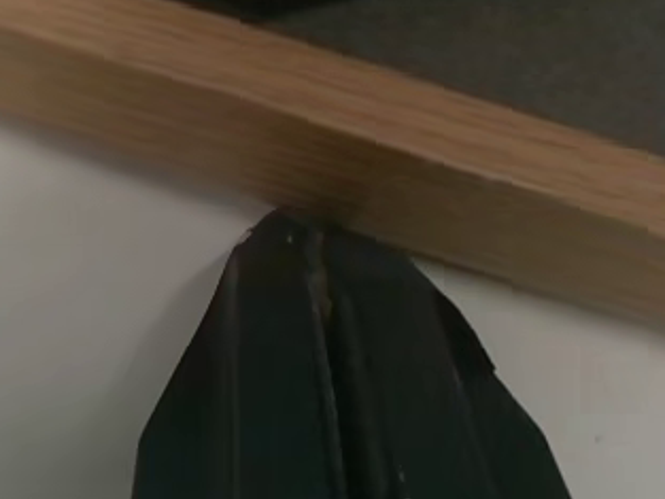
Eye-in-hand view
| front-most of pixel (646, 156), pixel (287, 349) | pixel (287, 349) |
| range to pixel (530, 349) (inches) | 4 |
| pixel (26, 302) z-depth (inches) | 4 |
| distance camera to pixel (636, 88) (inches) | 4 |
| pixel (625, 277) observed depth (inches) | 4 |
